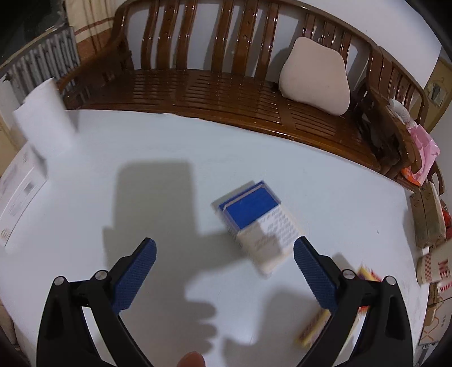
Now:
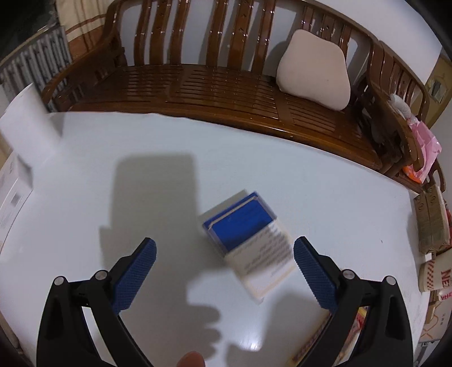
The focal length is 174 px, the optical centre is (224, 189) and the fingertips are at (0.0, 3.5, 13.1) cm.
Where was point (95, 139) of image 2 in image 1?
[111, 134]
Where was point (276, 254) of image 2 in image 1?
[282, 233]
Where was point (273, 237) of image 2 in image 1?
[278, 218]
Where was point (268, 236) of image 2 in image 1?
[274, 218]
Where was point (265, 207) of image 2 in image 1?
[271, 194]
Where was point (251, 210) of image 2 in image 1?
[259, 195]
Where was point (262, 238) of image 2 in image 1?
[269, 219]
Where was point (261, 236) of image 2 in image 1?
[268, 217]
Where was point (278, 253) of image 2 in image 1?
[284, 232]
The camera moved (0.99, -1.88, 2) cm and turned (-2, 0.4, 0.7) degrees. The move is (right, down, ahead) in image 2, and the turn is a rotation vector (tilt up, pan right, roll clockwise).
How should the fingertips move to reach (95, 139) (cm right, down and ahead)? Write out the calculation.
Match in image 1: (111, 134)
Lens distortion: too large to triangulate
Depth by eye ≈ 20.1 cm
Right of the camera ≈ -19.5 cm
Down from the camera ≈ -7.7 cm
Offset = (right, down, depth) − fingertips = (-19.5, -7.7, 20.1) − (0.0, 3.5, 13.1) = (-19.5, -11.2, 7.0) cm
Between the fingers? no
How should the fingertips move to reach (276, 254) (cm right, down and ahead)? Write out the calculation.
Match in image 1: (282, 233)
Lens distortion: too large to triangulate
Depth by eye ≈ 13.8 cm
Right of the camera ≈ 4.5 cm
Down from the camera ≈ 5.6 cm
Offset = (right, down, depth) − fingertips = (4.5, 5.6, 13.8) − (0.0, 3.5, 13.1) = (4.5, 2.1, 0.7) cm
Between the fingers? no
